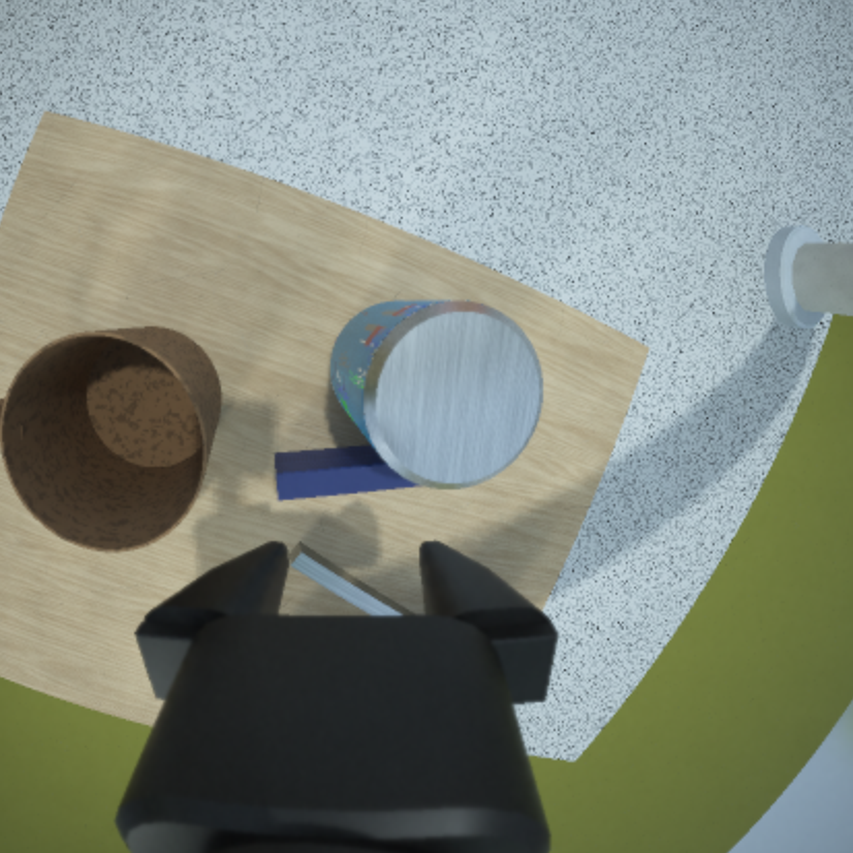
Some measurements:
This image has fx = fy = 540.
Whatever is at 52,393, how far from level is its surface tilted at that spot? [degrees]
Approx. 89°.
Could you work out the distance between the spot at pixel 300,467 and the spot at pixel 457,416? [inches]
Approx. 4 inches.
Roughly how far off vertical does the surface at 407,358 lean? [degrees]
Approx. 90°.
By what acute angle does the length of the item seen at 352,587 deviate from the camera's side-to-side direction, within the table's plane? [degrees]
Approx. 41°.
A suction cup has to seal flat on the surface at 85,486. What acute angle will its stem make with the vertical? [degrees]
Approx. 89°.
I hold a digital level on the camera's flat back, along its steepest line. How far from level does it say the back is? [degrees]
Approx. 21°.
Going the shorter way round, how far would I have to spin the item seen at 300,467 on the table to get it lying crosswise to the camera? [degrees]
Approx. 1°.
